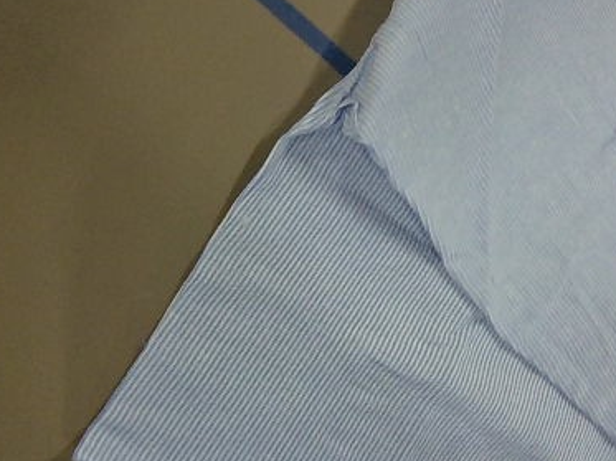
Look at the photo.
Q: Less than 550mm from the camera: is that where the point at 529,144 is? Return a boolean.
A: True
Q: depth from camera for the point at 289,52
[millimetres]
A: ~351mm.
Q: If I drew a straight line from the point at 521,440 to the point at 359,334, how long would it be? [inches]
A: ~4.2in.
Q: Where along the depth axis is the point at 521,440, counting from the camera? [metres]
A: ~0.388m.
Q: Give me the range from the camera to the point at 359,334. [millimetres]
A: ~357mm.
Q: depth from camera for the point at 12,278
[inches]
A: ~11.9in.
